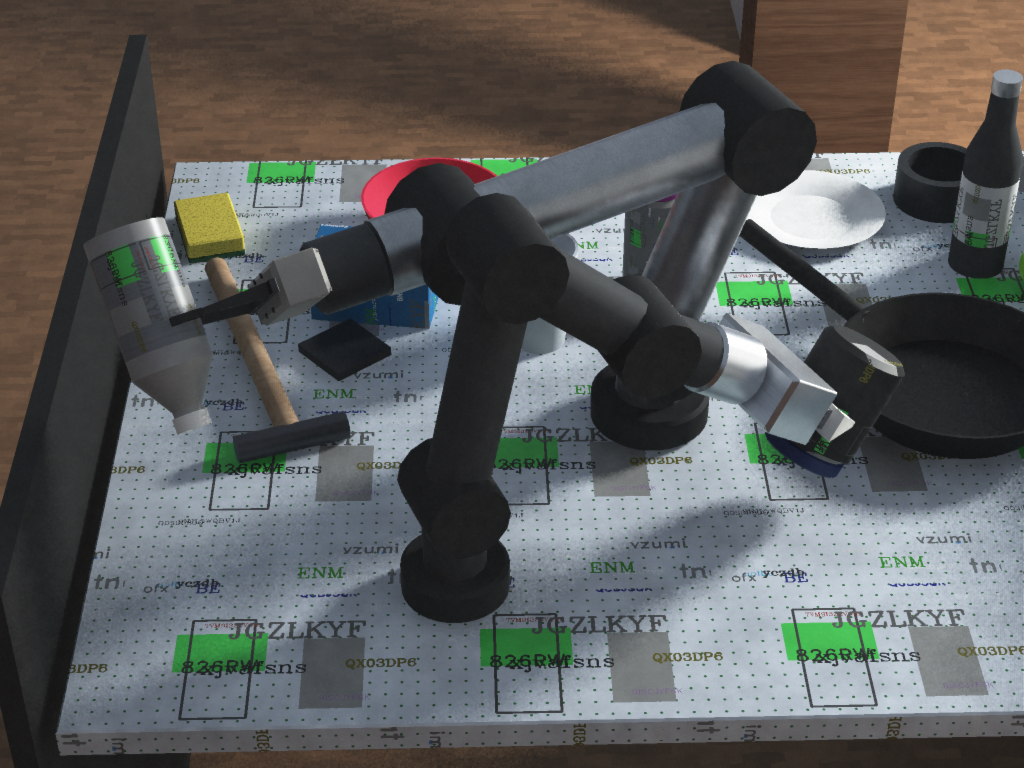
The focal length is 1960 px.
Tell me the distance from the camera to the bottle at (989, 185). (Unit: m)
2.06
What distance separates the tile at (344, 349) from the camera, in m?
2.01
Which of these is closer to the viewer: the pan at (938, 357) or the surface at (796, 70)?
pan at (938, 357)
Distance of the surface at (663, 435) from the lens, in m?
1.88
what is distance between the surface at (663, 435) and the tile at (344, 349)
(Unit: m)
0.35
